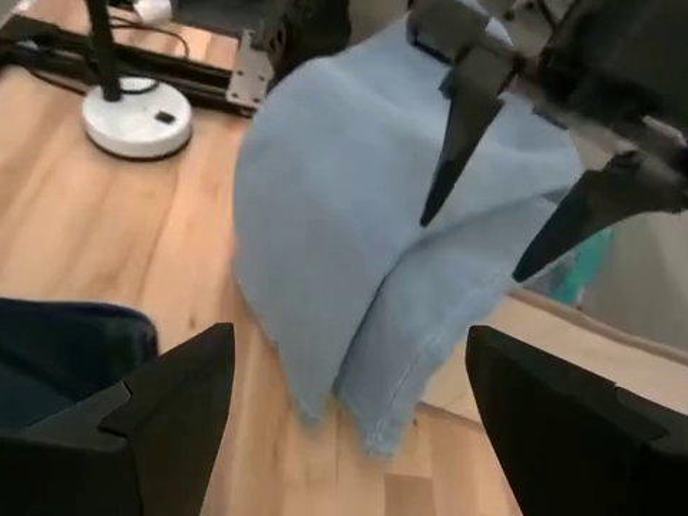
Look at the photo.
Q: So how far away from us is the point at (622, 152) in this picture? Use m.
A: about 0.240 meters
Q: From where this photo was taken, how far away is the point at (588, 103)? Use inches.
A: about 8.9 inches
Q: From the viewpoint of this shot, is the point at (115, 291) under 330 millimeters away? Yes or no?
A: no
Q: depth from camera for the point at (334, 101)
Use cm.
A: about 34.2 centimeters
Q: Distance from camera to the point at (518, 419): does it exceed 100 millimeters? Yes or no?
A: no
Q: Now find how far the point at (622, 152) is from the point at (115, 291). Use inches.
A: about 16.7 inches
